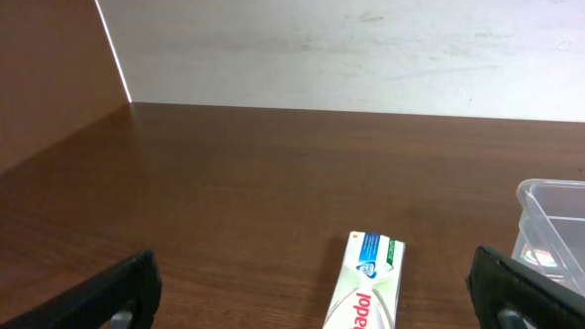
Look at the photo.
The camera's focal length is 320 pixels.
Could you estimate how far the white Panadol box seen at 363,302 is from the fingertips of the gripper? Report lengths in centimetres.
Approximately 16.8 cm
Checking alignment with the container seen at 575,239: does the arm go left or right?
Right
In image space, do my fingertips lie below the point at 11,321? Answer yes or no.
No
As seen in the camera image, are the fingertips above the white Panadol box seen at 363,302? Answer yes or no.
Yes
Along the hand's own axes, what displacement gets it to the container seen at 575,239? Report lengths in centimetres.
21.5 cm right, 11.0 cm down, 13.6 cm forward
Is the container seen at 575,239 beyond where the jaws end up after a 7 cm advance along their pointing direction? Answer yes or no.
Yes
